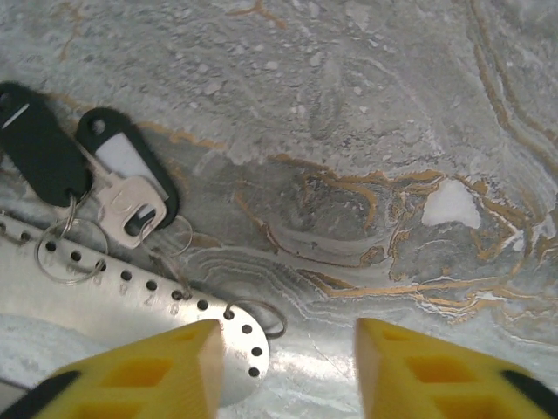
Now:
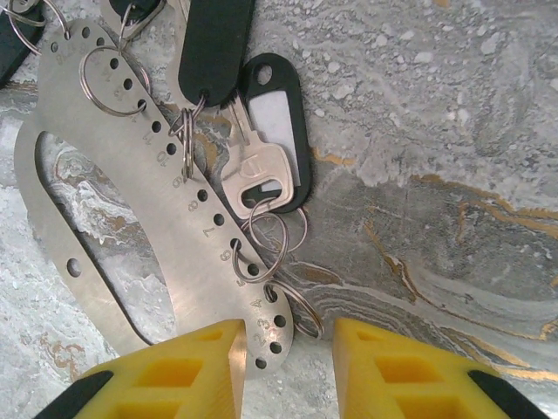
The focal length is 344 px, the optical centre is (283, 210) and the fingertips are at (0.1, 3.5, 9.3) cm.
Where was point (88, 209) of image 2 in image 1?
out of view
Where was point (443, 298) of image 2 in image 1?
[297, 247]
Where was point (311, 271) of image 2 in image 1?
[195, 239]
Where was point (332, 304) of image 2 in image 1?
[214, 264]
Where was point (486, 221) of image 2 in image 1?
[321, 186]
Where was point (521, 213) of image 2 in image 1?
[343, 179]
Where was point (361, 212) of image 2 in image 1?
[232, 186]
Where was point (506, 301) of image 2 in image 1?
[338, 243]
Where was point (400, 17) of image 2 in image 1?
[254, 33]
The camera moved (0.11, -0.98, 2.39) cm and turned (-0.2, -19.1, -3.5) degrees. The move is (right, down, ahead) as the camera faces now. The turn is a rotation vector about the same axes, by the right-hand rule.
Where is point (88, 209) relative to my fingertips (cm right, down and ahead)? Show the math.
In image 1: out of view, so can't triangulate
Estimated depth ≈ 13.9 cm
Right of the camera = (x - centre x) · depth / focal length = (88 - 283) · 13.9 / 344 = -7.9 cm
Down from the camera = (y - centre y) · depth / focal length = (209 - 210) · 13.9 / 344 = 0.0 cm
Offset = (right, down, depth) - fingertips = (-7.9, 0.0, 13.9) - (0.1, 3.5, 9.3) = (-8.0, -3.5, 4.6) cm
Between the fingers? no
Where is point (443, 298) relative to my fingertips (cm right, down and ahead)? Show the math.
In image 1: (297, 247)
Lens distortion: small
Corrected for the turn = (297, 247) rotated by (0.2, 19.1, 3.5) degrees = (415, 253)
Parallax in y = 253 - 298 = -45 px
Pixels from centre = 253 - 210 = 43 px
Depth = (focal length · move down - pixels from centre · move ahead) / parallax = (344 · (-0.98) - 43 · 2.39) / (-45) = (-337.12 - 102.77) / (-45) = -439.89 / (-45) = 9.8 cm
Right of the camera = (x - centre x) · depth / focal length = (443 - 283) · 9.8 / 344 = 4.6 cm
Down from the camera = (y - centre y) · depth / focal length = (298 - 210) · 9.8 / 344 = 2.5 cm
Offset = (right, down, depth) - fingertips = (4.6, 2.5, 9.8) - (0.1, 3.5, 9.3) = (4.5, -1.0, 0.5) cm
Between the fingers? maybe
